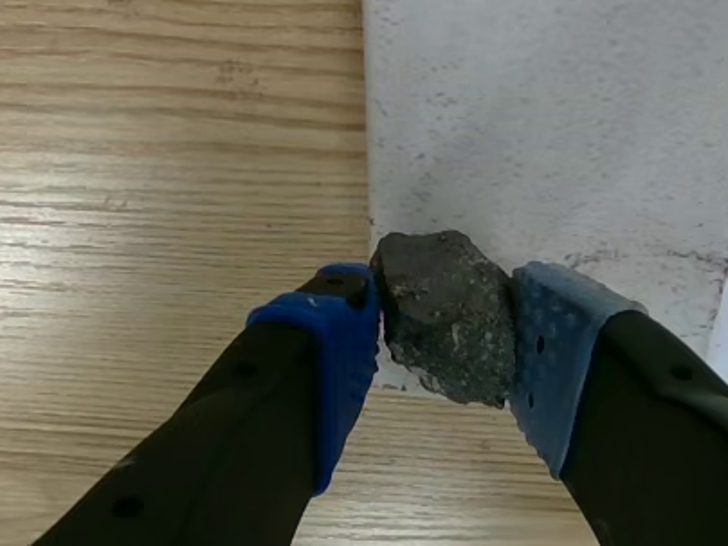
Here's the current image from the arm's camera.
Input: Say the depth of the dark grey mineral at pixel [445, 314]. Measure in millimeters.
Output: approximately 119 millimeters
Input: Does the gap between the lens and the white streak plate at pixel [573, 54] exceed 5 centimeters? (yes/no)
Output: yes
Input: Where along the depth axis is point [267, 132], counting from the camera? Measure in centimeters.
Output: approximately 12.4 centimeters
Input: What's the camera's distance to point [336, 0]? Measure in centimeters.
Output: approximately 11.3 centimeters
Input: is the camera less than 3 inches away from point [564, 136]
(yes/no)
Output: no
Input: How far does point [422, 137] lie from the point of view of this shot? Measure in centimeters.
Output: approximately 10.8 centimeters
